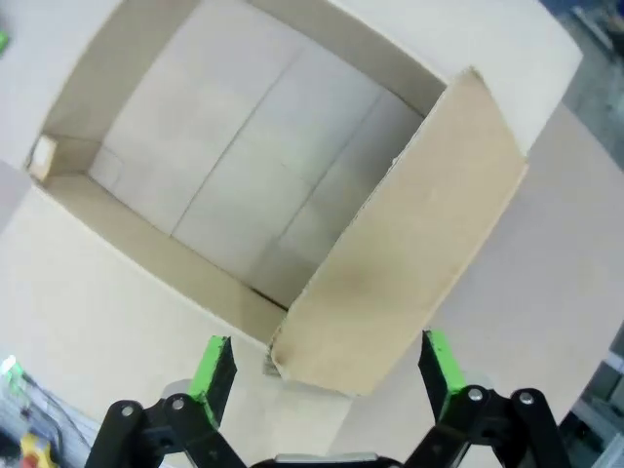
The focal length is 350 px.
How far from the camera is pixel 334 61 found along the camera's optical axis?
326 millimetres

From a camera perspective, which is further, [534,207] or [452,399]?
[534,207]

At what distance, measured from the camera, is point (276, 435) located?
11.04 inches

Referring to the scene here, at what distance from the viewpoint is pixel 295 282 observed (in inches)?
14.29

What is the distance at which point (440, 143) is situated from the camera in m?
0.20

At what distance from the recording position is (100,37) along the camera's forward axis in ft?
0.71

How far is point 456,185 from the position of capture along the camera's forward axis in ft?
0.72

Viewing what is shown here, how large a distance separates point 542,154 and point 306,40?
30.8cm

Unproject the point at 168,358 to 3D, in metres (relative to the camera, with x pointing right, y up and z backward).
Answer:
(-0.119, -0.095, -0.264)

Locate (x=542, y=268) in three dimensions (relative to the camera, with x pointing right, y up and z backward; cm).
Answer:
(29.7, -3.3, -38.8)

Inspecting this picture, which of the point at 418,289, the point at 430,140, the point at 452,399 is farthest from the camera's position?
the point at 418,289

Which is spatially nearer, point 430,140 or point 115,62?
point 430,140

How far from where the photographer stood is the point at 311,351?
23.8cm

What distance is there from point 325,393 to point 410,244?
0.487ft

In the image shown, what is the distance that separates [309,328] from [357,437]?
28.4 cm

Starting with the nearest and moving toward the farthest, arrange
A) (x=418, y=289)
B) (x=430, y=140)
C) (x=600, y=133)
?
(x=430, y=140) < (x=418, y=289) < (x=600, y=133)

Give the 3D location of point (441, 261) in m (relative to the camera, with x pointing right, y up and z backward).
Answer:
(0.093, -0.014, -0.245)

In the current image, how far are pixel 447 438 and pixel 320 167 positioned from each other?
0.30m

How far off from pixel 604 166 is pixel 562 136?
3.89 inches

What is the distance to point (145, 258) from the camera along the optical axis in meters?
0.27

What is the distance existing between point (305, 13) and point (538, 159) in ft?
1.03

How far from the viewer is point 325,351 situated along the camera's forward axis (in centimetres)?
24.2
